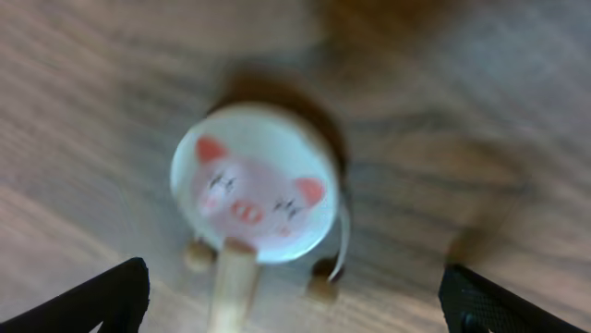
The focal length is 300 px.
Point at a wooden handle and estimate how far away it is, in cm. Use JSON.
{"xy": [236, 276], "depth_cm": 10.6}
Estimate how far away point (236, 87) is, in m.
0.085
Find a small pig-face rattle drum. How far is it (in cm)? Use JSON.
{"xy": [255, 177], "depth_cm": 8.6}
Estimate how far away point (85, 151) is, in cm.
10.7
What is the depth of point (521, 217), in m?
0.089
